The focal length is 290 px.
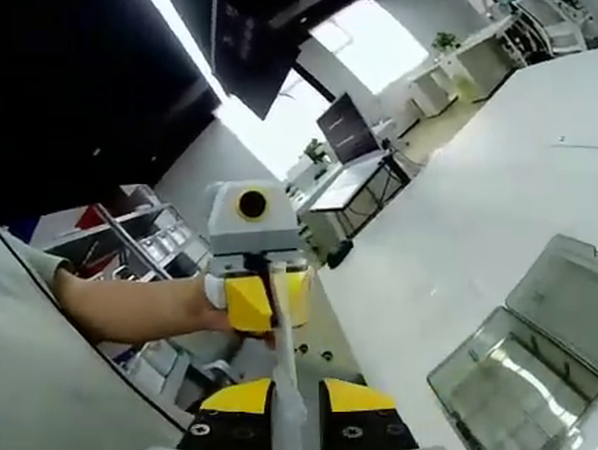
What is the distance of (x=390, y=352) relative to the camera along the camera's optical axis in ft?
1.279

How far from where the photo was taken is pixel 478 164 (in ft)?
1.986

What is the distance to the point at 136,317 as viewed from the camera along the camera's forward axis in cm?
29.8

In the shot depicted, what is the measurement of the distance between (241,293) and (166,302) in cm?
20.7

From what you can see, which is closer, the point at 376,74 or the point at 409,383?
the point at 409,383

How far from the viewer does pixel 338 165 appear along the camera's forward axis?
8.092 ft

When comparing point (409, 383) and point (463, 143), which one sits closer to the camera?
point (409, 383)

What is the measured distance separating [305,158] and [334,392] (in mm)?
2946

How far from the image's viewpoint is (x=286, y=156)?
426.2 cm

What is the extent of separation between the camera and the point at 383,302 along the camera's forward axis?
50.9 centimetres

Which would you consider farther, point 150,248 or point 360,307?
point 150,248

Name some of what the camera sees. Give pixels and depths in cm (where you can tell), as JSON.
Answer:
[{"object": "smooth white table", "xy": [482, 214], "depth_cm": 46.0}, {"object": "divider", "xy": [290, 426]}, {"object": "clear hinged plastic box", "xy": [544, 357]}]

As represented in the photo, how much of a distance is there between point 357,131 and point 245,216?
0.816m

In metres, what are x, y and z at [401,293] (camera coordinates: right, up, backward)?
(0.186, -0.121, -0.487)

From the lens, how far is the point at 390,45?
160.12 inches

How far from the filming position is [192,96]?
3.608 m

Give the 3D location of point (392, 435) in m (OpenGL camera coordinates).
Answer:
(0.028, -0.059, -0.062)

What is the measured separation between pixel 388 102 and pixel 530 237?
15.059 feet
